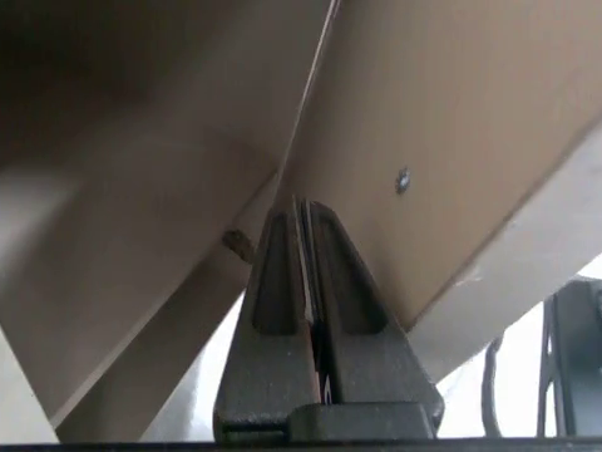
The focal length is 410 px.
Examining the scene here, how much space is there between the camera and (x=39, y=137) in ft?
1.401

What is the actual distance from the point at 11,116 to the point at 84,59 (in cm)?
13.4

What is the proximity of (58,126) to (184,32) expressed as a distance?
18.2 centimetres

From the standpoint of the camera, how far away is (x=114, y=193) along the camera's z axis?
400mm

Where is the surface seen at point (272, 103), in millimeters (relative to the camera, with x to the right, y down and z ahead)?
(-34, -142, 471)

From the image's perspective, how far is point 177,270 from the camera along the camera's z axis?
359 millimetres

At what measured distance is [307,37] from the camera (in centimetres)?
41.1

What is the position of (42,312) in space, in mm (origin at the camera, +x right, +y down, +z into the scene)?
(-199, 66, 296)

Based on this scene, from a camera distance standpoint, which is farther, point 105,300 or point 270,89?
point 270,89

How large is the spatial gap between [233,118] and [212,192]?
4.42 inches

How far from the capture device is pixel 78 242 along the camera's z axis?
34.8 cm

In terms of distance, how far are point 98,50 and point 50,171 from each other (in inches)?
8.00

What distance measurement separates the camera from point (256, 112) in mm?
484

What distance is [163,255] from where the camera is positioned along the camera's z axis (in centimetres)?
36.7

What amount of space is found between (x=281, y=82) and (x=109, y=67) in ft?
0.795

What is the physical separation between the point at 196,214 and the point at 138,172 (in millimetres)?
84

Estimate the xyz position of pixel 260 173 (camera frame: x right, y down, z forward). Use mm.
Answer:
(-50, -63, 488)

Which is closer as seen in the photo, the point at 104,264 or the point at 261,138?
the point at 104,264

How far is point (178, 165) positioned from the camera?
45.8 cm

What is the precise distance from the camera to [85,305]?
1.017 ft

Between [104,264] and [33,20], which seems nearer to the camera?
[104,264]
